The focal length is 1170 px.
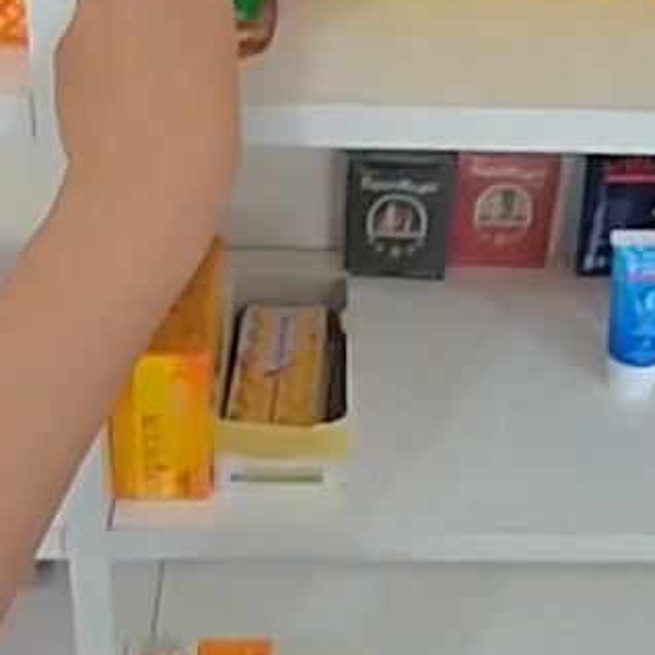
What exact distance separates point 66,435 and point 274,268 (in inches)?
15.75

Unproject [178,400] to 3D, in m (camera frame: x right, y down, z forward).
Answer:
(-0.067, 0.032, 0.539)

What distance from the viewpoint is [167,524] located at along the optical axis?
573mm

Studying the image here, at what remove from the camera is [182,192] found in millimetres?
369

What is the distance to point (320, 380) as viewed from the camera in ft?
1.981

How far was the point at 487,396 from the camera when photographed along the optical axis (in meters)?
0.623

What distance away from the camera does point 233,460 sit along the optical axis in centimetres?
57.4

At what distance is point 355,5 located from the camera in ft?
1.828

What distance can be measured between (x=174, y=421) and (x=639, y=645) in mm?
415

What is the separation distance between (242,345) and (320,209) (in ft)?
0.460

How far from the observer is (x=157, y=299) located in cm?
36.3

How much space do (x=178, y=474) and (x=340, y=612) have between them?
273 millimetres

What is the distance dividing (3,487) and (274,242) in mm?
428

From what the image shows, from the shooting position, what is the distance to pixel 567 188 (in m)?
0.724

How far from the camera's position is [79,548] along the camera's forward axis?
563 millimetres

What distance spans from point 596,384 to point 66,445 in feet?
1.235

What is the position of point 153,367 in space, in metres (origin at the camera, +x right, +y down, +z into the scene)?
(-0.077, 0.017, 0.529)

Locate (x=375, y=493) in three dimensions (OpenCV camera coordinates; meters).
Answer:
(0.024, 0.079, 0.581)
